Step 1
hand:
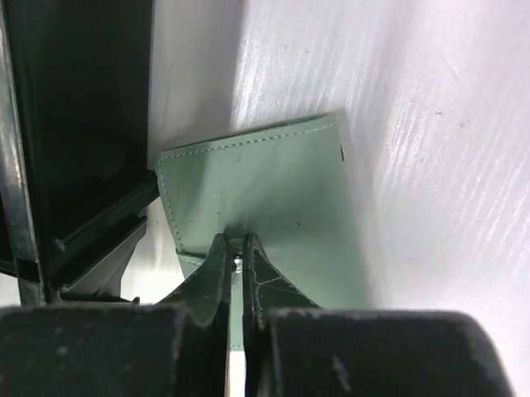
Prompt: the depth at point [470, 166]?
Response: 13.4 centimeters

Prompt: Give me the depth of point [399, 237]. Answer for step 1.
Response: 15.0 centimeters

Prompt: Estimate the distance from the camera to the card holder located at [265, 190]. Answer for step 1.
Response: 14.8 centimeters

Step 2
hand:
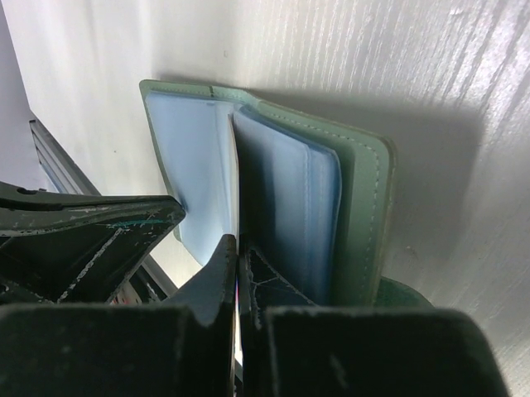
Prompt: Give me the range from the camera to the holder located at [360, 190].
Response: 9.4 centimeters

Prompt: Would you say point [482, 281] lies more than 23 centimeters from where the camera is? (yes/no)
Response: no

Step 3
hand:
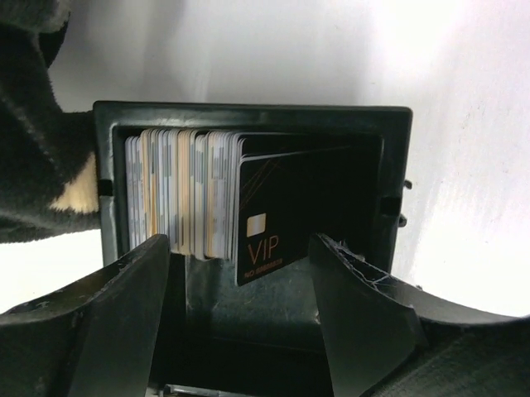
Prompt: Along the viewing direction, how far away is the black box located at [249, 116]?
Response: 13.5 centimeters

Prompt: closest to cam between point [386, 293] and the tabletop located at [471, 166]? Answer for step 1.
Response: the tabletop located at [471, 166]

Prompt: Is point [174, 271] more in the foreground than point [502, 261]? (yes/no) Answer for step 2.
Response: no

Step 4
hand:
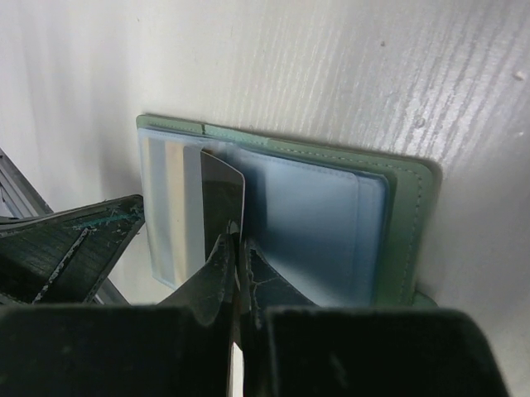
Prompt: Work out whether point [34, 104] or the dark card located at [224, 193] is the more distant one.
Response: point [34, 104]

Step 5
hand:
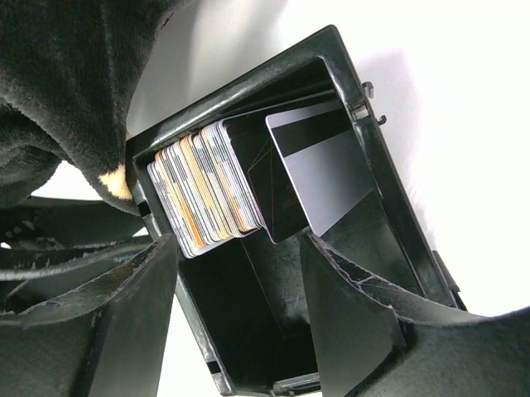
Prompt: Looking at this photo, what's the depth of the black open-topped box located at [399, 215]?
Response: 15.0 centimeters

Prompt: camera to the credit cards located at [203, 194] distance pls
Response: 17.4 centimeters

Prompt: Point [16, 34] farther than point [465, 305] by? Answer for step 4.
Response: 20.7 centimeters

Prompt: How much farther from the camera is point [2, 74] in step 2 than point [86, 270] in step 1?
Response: 38.5 centimeters

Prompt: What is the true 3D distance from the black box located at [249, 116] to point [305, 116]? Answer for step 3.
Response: 2.1 centimeters

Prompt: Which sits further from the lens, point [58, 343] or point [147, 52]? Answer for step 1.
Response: point [147, 52]

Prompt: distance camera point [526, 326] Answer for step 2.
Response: 9.3 centimeters

